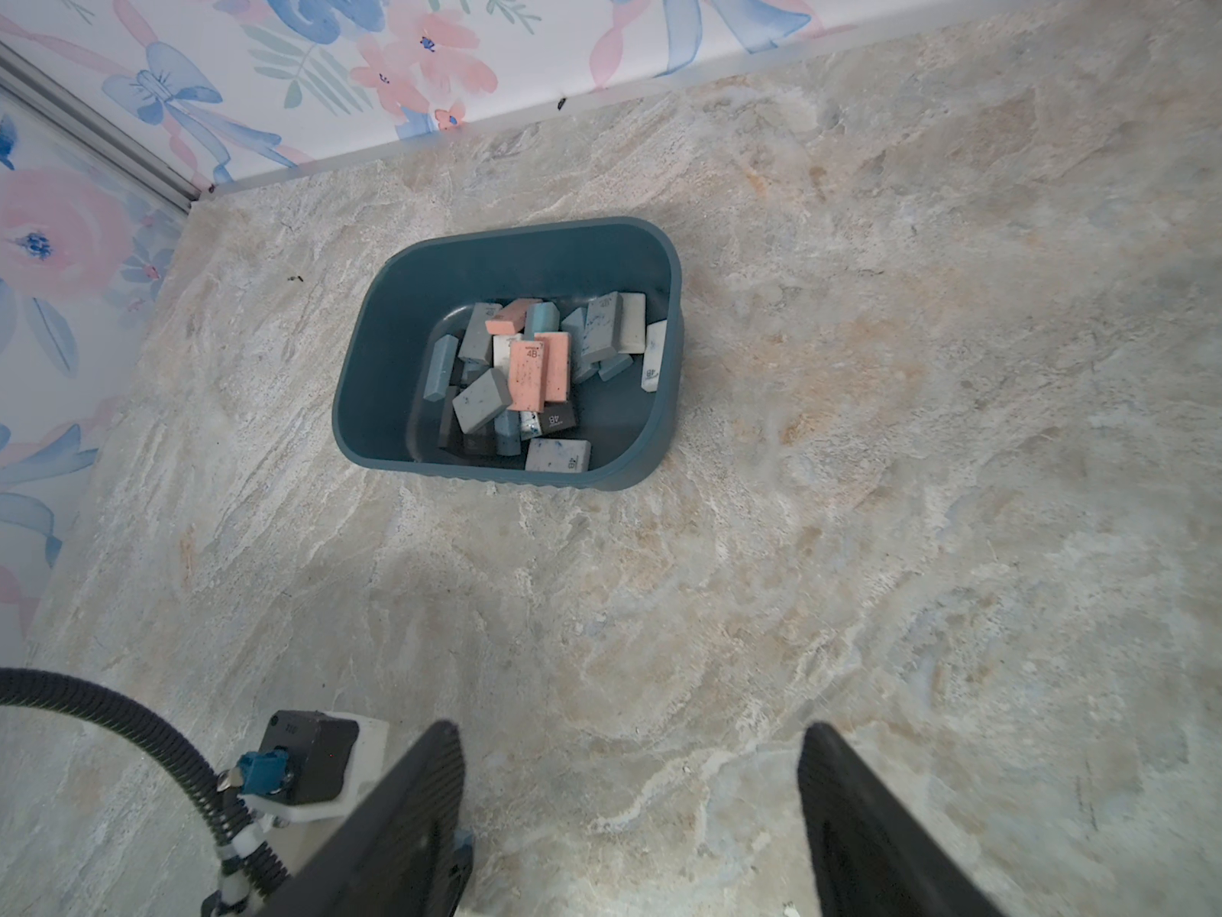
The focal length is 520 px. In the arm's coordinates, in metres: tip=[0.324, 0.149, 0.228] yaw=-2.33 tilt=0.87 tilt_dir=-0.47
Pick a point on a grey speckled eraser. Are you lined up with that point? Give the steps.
Grey speckled eraser: at (480, 403)
Spot straight below the gripper: (759, 698)
Offset right in the picture ≈ -0.165 m
Offset up in the picture ≈ 0.168 m
Picture right, in the arm's axes = (cos(yaw), sin(yaw)) = (cos(-2.33), sin(-2.33)) = (-0.688, -0.725)
Picture up, in the arm's axes = (-sin(yaw), cos(yaw)) = (0.725, -0.688)
Move = offset right × picture right + offset up × picture up = -0.165 × (-0.688, -0.725) + 0.168 × (0.725, -0.688) = (0.235, 0.004) m
New position = tip + move = (0.324, 0.149) + (0.235, 0.004) = (0.559, 0.153) m
Distance to move = √(0.235² + 0.004²) = 0.235 m
Lined up (within 0.02 m)? 0.235 ≥ 0.02, so no
